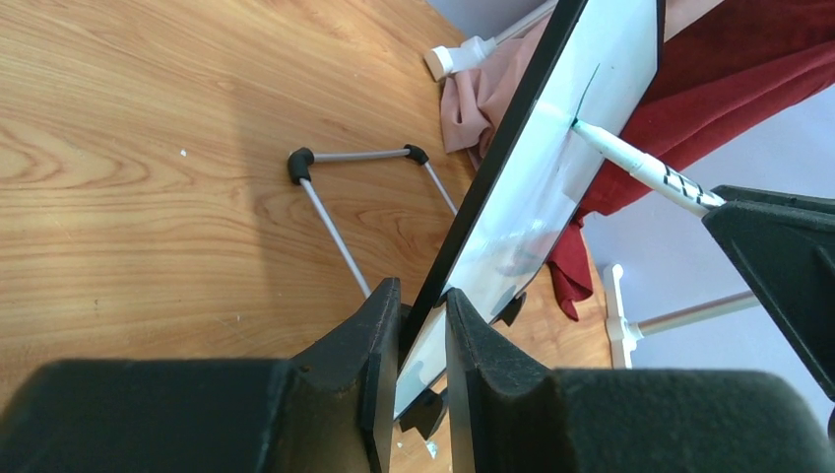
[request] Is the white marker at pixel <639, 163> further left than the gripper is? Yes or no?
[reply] no
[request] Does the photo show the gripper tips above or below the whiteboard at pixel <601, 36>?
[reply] In the photo, the gripper tips are below the whiteboard at pixel <601, 36>.
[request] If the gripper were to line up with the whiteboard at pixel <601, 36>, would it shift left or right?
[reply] Right, I think.
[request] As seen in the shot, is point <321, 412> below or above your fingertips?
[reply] Point <321, 412> appears below the fingertips in the shot.
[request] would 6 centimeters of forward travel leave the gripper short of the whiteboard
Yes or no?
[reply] no
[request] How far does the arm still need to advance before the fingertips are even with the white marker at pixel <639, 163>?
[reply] Around 4.6 centimeters forward.
